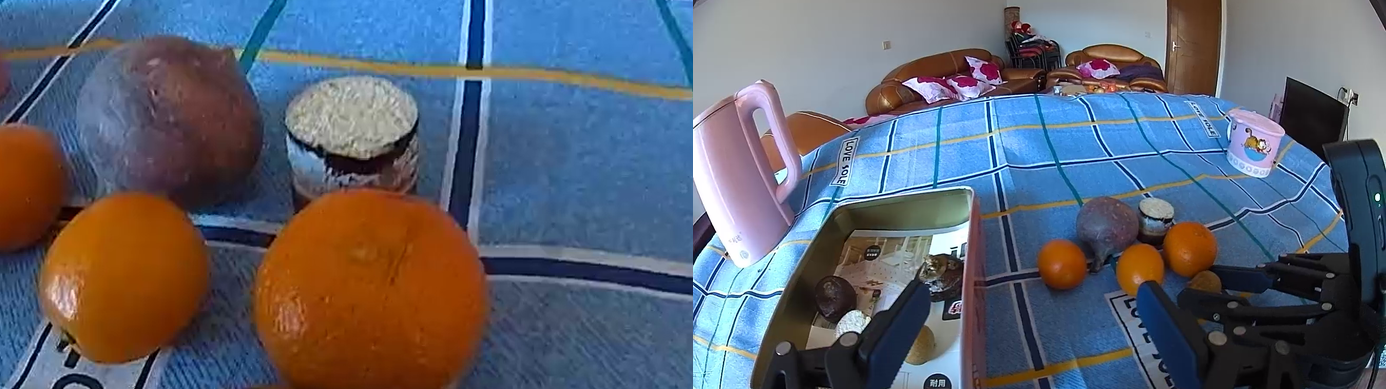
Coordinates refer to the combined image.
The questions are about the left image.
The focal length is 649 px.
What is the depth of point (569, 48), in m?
0.203
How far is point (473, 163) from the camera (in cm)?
17.5
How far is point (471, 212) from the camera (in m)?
0.162
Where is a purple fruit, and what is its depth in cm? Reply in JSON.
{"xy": [170, 120], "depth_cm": 14.7}
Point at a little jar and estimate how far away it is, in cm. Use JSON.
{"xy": [354, 141], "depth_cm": 14.5}
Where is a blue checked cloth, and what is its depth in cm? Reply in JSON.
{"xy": [592, 25], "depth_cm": 21.1}
